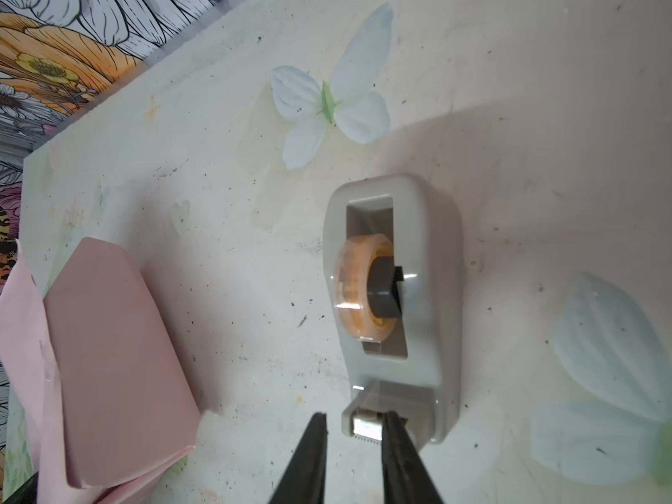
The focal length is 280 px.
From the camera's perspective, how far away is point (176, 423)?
0.226 meters

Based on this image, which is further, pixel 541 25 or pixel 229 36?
pixel 229 36

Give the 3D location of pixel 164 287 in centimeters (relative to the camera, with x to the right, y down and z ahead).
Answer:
(-17.6, 3.6, 30.4)

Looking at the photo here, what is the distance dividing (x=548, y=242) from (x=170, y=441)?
0.911 ft

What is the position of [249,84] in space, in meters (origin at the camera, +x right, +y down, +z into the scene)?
(-0.073, -0.133, 0.254)

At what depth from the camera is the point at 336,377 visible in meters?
0.182

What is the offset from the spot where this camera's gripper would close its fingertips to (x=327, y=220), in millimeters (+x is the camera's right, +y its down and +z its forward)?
(-9, -69, 43)

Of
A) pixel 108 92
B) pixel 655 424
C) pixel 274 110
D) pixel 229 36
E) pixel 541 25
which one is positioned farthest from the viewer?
pixel 108 92

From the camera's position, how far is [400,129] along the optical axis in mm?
172

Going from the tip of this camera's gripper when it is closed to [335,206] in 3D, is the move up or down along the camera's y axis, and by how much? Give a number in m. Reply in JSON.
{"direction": "up", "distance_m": 0.075}

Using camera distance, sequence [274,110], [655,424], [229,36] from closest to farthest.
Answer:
[655,424] → [274,110] → [229,36]

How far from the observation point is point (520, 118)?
5.36 inches

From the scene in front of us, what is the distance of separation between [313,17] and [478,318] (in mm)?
227

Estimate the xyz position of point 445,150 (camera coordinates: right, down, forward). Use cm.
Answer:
(6.1, -5.2, 15.5)

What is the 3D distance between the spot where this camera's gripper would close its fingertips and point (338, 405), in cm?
9.6

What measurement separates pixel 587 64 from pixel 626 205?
0.062 meters

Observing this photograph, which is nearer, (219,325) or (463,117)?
(463,117)

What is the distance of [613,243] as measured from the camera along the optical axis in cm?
11.2

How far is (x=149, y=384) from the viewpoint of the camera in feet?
0.766

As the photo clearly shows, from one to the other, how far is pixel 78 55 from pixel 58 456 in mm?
457

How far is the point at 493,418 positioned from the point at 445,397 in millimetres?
33

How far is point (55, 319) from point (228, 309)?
0.401 ft

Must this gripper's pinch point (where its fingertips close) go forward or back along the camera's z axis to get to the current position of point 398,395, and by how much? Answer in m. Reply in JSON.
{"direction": "forward", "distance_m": 0.037}

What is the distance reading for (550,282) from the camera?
0.123 metres

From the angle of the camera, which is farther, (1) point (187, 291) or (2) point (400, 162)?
(1) point (187, 291)

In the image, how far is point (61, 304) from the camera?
0.235m

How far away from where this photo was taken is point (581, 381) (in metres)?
0.113
